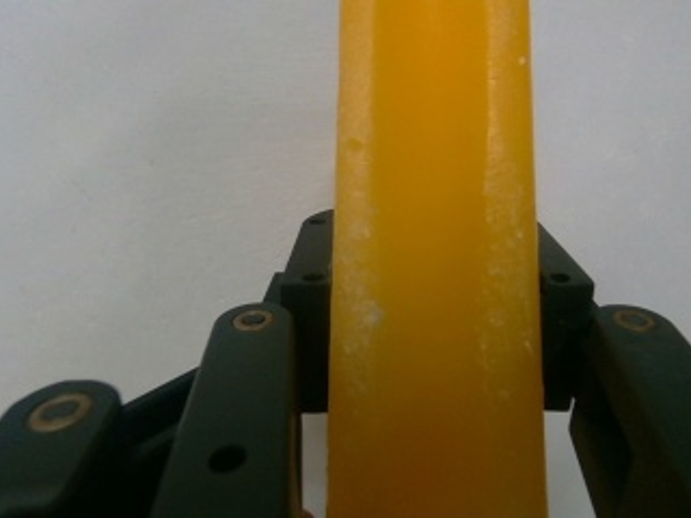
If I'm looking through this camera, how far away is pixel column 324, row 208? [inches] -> about 5.3 inches
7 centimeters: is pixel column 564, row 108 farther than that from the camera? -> yes
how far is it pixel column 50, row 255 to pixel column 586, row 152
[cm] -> about 15.7 centimeters
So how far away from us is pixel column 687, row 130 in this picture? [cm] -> about 13.8 centimeters
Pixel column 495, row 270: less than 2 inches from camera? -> no
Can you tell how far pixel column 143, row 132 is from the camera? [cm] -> about 13.9 centimeters
